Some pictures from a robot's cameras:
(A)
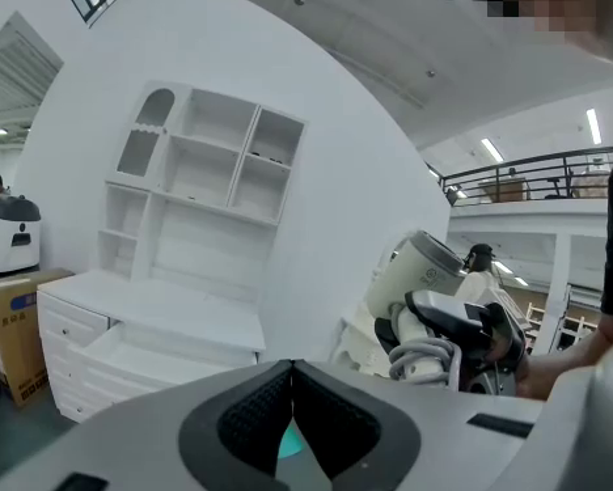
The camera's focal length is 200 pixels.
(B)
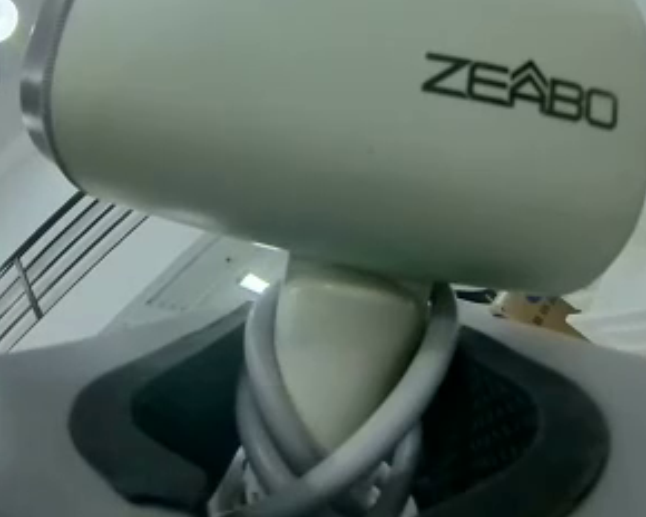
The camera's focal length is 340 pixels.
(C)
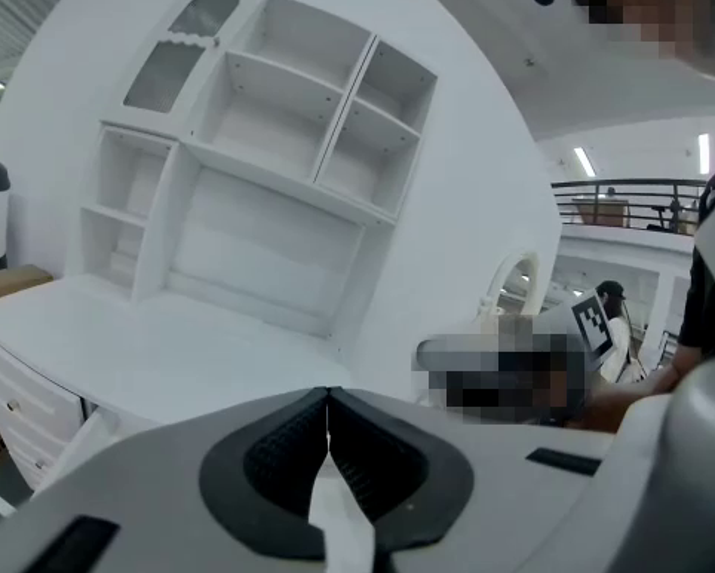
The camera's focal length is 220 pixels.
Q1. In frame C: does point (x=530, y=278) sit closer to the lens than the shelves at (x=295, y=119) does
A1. nope

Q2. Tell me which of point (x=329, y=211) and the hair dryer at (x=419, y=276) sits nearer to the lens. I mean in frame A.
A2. the hair dryer at (x=419, y=276)

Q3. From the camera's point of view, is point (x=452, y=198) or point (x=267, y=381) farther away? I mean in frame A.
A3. point (x=452, y=198)

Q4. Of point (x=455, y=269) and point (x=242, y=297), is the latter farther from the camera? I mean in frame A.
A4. yep

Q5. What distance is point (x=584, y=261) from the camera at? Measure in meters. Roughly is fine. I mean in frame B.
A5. 0.07 metres

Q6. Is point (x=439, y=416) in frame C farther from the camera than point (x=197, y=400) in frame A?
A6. yep

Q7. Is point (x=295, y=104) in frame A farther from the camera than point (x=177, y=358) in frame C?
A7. yep

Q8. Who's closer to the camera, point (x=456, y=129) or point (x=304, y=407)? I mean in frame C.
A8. point (x=304, y=407)

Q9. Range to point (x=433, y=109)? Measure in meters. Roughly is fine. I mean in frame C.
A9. 0.67 metres

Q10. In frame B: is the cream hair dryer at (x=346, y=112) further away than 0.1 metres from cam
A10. nope

